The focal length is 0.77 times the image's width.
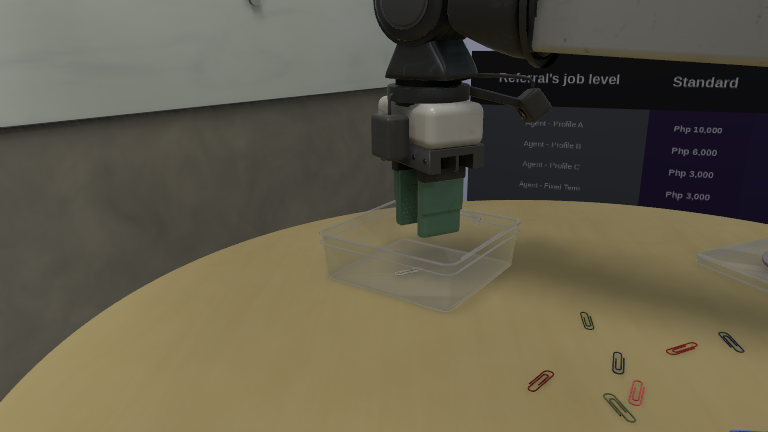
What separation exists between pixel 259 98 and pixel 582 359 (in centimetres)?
69.8

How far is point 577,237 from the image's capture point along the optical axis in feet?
2.099

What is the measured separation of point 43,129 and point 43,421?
51.7cm

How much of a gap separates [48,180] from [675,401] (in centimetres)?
74.9

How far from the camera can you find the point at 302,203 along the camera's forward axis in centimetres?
106.5

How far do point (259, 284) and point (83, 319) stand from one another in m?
0.443

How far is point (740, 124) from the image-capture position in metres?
1.044

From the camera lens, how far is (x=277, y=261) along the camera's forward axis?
0.583 metres

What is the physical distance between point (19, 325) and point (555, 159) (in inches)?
36.94

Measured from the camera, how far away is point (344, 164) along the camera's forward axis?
1.115m

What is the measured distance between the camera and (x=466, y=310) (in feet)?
1.570

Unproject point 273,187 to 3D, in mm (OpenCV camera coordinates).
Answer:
(-188, -49, 1014)

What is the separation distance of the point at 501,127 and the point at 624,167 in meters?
0.245

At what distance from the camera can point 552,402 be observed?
36.1 cm

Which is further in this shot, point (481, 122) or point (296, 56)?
point (296, 56)

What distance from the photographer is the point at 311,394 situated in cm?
37.1

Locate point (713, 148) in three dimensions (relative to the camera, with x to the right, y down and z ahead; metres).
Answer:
(0.592, -0.121, 1.070)

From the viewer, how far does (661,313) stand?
1.541ft

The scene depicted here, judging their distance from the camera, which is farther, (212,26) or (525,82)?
(525,82)

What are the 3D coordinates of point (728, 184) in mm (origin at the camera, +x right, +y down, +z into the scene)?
(624, -57, 1078)

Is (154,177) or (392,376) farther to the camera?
(154,177)

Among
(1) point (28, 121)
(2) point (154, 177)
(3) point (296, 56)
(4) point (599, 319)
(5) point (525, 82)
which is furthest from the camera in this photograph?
(5) point (525, 82)

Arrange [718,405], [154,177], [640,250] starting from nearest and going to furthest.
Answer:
[718,405] → [640,250] → [154,177]
